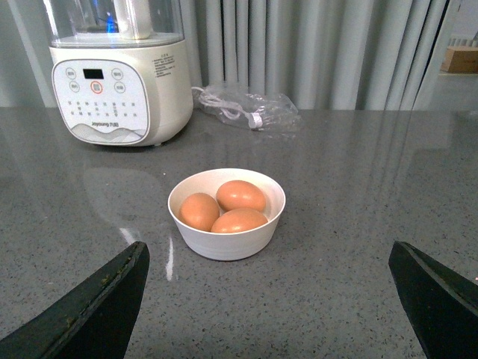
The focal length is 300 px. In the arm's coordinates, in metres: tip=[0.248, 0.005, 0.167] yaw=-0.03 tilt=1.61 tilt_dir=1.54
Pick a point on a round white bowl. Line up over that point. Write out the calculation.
Round white bowl: pixel (226, 240)
Going straight down, the gripper lands: below the image
Offset right in the image ≈ -0.022 m
Offset up in the image ≈ 0.129 m
Image right, in the arm's axes = (cos(yaw), sin(yaw)) = (cos(-0.03), sin(-0.03)) = (1.000, -0.030)
Image up, in the arm's axes = (-sin(yaw), cos(yaw)) = (0.030, 1.000)
Move = offset right · image right + offset up · image up = -0.022 · (1.000, -0.030) + 0.129 · (0.030, 1.000) = (-0.018, 0.130) m
Target = tip + move = (0.248, 0.005) + (-0.018, 0.130) = (0.230, 0.135) m
Length of the move = √((-0.018)² + 0.130²) = 0.131 m
Lined up before moving (within 0.02 m)? 0.131 ≥ 0.02, so no
